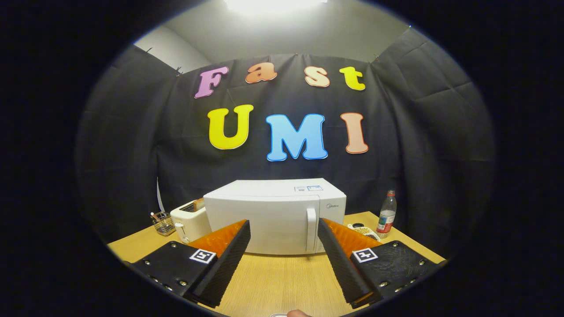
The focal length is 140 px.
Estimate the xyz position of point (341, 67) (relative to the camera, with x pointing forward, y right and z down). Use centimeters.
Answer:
(78.4, 41.0, -83.1)

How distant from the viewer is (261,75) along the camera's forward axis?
795mm

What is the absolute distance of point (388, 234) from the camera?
0.369 m

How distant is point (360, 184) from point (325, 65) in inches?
38.44

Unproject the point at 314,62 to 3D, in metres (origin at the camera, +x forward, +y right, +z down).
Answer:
(0.790, 0.208, -0.857)

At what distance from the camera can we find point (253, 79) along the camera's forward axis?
2.617ft

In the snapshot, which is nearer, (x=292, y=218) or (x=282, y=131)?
(x=292, y=218)

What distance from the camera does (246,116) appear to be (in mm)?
789

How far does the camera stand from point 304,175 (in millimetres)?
779

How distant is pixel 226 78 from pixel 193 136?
0.529 m

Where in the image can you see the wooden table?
(282, 277)

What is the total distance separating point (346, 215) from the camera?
0.610m

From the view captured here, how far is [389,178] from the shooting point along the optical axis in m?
0.718

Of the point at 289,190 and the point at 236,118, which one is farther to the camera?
the point at 236,118

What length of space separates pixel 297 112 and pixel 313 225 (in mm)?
694

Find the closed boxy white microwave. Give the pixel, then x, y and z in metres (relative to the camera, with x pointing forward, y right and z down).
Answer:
(273,215), at (0.326, -0.031, 0.143)

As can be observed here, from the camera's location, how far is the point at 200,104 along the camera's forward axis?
2.558 feet

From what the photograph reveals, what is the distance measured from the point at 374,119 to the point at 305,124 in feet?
1.520
